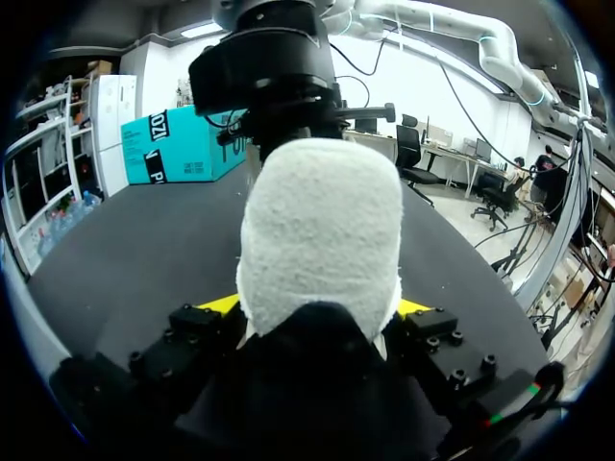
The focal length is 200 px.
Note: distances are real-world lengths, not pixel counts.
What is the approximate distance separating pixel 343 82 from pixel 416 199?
9.815 ft

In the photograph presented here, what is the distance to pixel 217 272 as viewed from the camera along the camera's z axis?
162mm

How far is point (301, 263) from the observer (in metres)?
0.062

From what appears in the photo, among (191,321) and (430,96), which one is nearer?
(191,321)

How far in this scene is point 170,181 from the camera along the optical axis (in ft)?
1.149

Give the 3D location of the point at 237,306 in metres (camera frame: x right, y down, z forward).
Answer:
(-0.036, 0.039, 0.088)

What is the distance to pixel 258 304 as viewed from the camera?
6.6cm

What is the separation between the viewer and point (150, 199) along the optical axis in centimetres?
28.2

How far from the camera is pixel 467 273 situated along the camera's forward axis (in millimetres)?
178

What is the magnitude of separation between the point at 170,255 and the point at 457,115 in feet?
14.547

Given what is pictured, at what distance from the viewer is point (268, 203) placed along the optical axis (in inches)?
2.47

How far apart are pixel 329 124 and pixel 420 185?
3.491 m

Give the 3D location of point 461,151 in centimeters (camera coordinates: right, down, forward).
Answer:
(298.3, -148.9, 300.4)

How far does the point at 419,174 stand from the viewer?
6.707 ft

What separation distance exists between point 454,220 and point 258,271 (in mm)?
2672

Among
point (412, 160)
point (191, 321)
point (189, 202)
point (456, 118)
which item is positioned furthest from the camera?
point (456, 118)

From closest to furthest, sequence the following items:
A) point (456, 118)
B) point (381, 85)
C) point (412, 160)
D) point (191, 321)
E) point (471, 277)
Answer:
point (191, 321) → point (471, 277) → point (412, 160) → point (381, 85) → point (456, 118)

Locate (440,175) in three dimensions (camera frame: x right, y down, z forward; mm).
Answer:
(2497, -985, 3261)

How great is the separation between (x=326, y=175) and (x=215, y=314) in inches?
2.71

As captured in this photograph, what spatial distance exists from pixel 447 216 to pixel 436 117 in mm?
2005

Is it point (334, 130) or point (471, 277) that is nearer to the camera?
point (334, 130)

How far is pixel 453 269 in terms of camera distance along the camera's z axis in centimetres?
18.4
